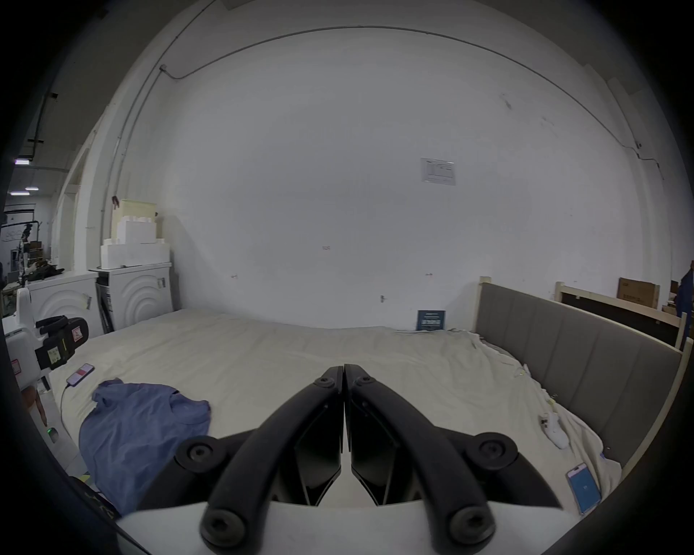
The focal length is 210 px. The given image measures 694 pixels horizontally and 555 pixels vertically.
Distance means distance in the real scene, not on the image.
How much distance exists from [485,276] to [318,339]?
0.999m

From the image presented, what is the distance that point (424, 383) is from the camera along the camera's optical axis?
0.600 m

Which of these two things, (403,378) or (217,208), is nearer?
(403,378)

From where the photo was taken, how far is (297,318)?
1240mm

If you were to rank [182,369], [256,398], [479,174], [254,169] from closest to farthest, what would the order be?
[256,398] < [182,369] < [479,174] < [254,169]

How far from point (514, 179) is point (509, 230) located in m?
0.386

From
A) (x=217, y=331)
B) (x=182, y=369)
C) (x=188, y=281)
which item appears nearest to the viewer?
(x=182, y=369)

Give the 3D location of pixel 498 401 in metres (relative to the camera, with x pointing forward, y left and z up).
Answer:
(0.435, -0.455, -0.374)

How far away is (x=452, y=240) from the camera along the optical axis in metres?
1.108

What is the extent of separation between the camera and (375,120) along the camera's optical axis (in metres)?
1.054

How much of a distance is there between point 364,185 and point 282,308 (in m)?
0.896

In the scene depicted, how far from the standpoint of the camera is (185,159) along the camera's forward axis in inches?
47.22

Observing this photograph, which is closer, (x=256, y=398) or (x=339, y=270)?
(x=256, y=398)

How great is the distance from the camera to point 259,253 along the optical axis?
1.222 metres

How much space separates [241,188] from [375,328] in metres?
1.248

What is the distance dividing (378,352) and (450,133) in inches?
54.73

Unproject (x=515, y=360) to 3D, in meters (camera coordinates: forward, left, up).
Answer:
(0.583, -0.653, -0.321)

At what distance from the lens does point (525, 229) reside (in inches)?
40.78

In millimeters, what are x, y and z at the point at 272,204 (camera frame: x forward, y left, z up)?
(1179, 470, 461)

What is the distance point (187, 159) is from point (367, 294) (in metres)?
1.847

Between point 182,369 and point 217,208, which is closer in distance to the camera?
point 182,369

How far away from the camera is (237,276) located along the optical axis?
1.255 metres

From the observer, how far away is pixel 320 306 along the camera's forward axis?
47.99 inches
